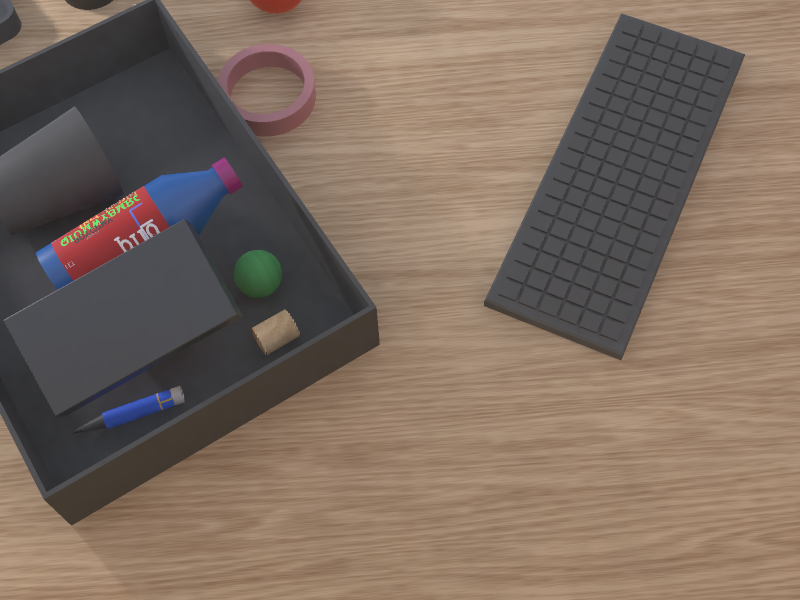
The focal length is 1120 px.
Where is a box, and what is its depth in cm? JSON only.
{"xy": [122, 318], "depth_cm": 89.1}
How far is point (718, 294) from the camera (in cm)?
100.6
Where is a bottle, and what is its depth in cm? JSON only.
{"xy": [138, 220], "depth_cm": 92.9}
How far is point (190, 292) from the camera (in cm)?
89.2
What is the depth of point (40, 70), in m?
1.065
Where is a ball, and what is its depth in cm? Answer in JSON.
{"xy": [257, 273], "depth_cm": 97.6}
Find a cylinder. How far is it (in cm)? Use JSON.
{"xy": [275, 332], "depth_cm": 96.6}
